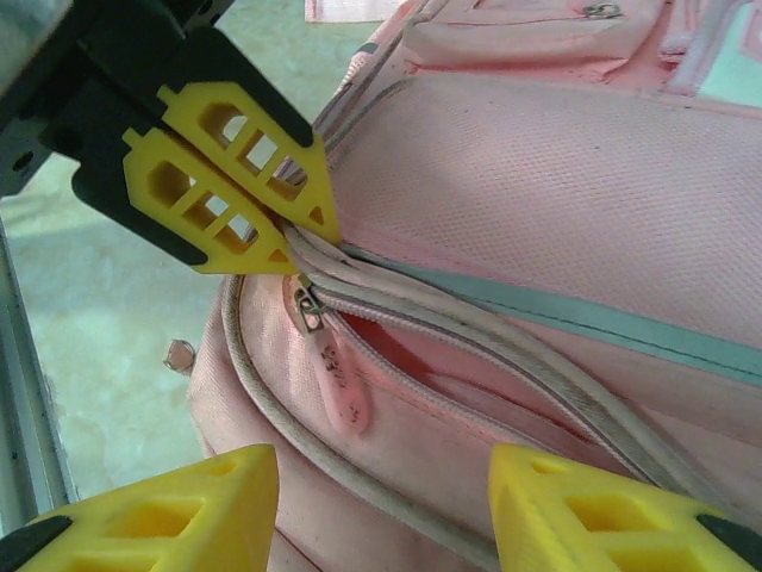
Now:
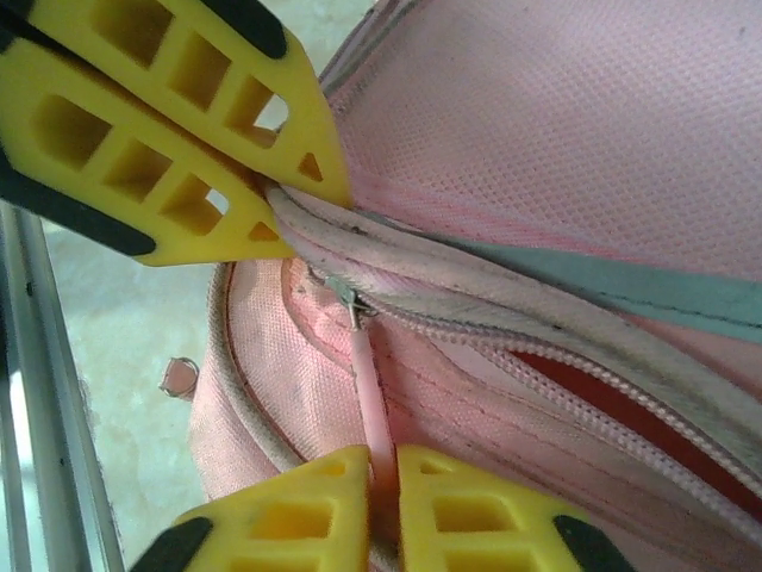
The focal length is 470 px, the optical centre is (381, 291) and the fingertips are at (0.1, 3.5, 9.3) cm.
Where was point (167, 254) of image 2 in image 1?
[213, 265]
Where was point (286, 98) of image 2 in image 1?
[307, 171]
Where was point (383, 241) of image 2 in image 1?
[362, 270]
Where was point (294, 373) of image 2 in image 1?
[287, 356]
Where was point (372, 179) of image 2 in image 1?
[352, 221]
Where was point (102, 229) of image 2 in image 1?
[176, 246]
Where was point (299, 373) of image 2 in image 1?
[291, 356]
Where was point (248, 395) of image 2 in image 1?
[252, 369]
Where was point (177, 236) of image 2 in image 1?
[222, 254]
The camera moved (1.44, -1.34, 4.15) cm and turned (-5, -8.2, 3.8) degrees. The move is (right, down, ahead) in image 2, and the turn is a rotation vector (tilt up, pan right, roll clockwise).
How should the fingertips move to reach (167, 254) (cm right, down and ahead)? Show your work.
Match in image 1: (213, 265)
Lens distortion: small
Without the rotation = (213, 265) rotated by (5, 8.2, -3.8) degrees = (282, 234)
Parallax in x = 282 - 167 = 115 px
Pixels from centre = 282 - 381 = -99 px
Depth = (focal length × move right - pixels from centre × move ahead) / parallax = (470 × 1.44 - (-99) × 4.15) / 115 = (676.8 - (-410.85)) / 115 = 1087.65 / 115 = 9.5 cm
Right of the camera = (x - centre x) × depth / focal length = (167 - 381) × 9.5 / 470 = -4.3 cm
Down from the camera = (y - centre y) × depth / focal length = (254 - 291) × 9.5 / 470 = -0.7 cm
Offset = (right, down, depth) - fingertips = (-4.3, -0.7, 9.5) - (0.1, 3.5, 9.3) = (-4.4, -4.2, 0.2) cm
Would closing now pinch that exact spot? no
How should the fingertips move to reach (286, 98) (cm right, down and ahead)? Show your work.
Match in image 1: (307, 171)
Lens distortion: small
Without the rotation = (307, 171) rotated by (5, 8.2, -3.8) degrees = (365, 131)
Parallax in x = 365 - 286 = 79 px
Pixels from centre = 365 - 381 = -16 px
Depth = (focal length × move right - pixels from centre × move ahead) / parallax = (470 × 1.44 - (-16) × 4.15) / 79 = (676.8 - (-66.4)) / 79 = 743.2 / 79 = 9.4 cm
Right of the camera = (x - centre x) × depth / focal length = (286 - 381) × 9.4 / 470 = -1.9 cm
Down from the camera = (y - centre y) × depth / focal length = (98 - 291) × 9.4 / 470 = -3.9 cm
Offset = (right, down, depth) - fingertips = (-1.9, -3.9, 9.4) - (0.1, 3.5, 9.3) = (-2.0, -7.4, 0.1) cm
Would closing now pinch that exact spot? no
